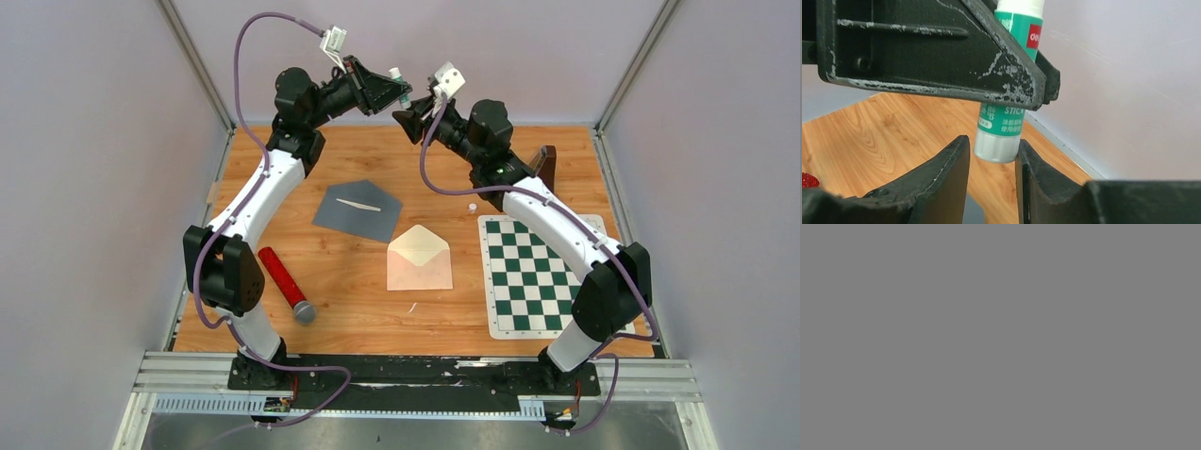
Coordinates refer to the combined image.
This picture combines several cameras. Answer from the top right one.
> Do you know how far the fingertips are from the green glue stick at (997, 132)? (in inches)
1.7 in
